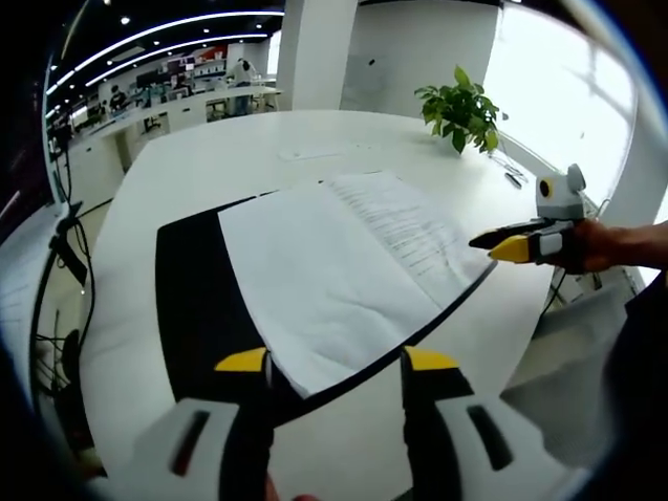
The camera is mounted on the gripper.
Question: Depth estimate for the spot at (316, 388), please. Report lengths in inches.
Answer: 6.6 inches

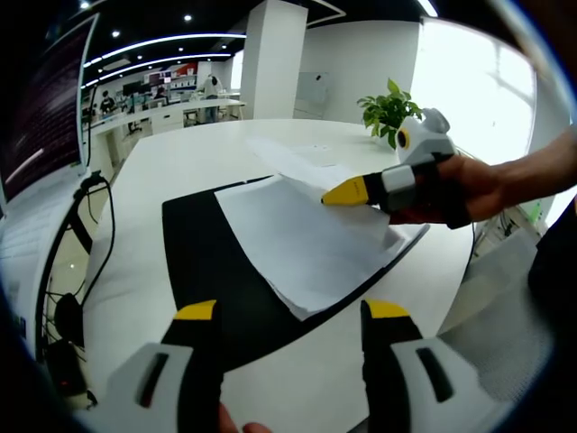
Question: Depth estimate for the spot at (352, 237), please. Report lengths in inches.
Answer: 11.5 inches

